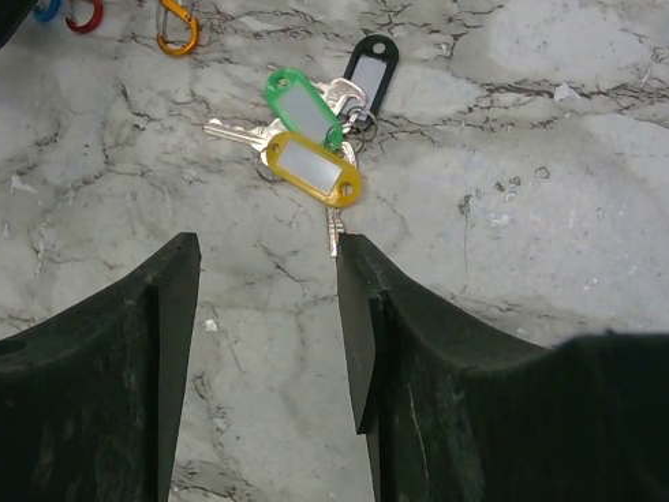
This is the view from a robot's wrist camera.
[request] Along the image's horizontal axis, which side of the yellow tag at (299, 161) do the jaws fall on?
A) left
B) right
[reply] A
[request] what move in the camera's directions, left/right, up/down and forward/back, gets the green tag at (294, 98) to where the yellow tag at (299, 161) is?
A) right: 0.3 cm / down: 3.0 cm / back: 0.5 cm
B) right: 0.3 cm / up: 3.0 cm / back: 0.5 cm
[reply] A
